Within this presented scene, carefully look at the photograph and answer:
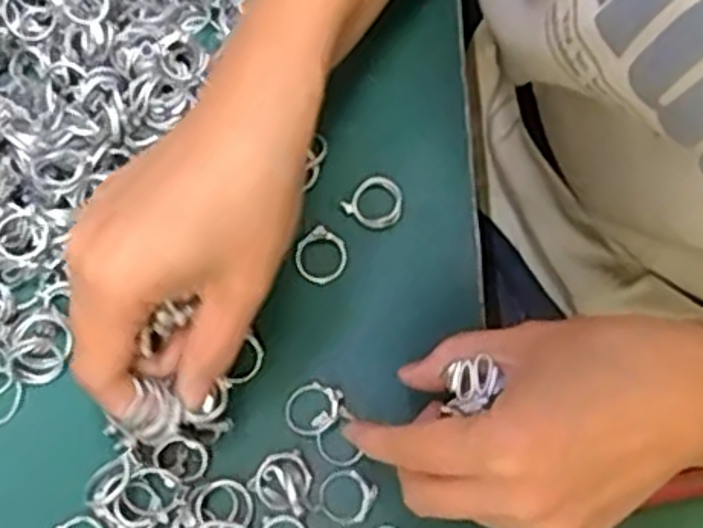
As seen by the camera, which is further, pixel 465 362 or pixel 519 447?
pixel 465 362

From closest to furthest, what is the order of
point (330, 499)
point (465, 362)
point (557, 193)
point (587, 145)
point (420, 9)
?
point (465, 362) < point (330, 499) < point (587, 145) < point (420, 9) < point (557, 193)

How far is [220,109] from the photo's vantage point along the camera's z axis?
29.3 cm

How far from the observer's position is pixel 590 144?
1.224 ft

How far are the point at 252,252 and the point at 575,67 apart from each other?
126 millimetres

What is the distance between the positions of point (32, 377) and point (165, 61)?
0.145 metres

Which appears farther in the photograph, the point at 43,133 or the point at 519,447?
the point at 43,133

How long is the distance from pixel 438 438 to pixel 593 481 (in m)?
0.052

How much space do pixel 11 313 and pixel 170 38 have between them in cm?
13.6

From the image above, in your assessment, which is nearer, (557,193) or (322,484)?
(322,484)

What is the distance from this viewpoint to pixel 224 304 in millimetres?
296

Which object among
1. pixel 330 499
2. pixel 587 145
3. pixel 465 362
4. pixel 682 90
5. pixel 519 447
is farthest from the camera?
pixel 587 145

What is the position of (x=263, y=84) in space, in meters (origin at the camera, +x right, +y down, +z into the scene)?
(-0.029, -0.060, 0.294)

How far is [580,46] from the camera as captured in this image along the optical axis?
285 millimetres

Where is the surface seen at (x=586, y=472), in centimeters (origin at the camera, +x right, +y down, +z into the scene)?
(7.6, 6.7, 27.9)

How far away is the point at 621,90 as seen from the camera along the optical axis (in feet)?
0.895

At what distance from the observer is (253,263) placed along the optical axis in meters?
0.293

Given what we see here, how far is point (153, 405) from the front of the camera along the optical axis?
308 millimetres

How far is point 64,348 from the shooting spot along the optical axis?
36.8cm

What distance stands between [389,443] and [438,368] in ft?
0.106

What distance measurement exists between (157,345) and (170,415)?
0.025 meters

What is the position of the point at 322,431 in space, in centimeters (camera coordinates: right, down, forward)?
(-1.1, 6.6, 35.0)

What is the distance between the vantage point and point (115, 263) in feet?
0.912
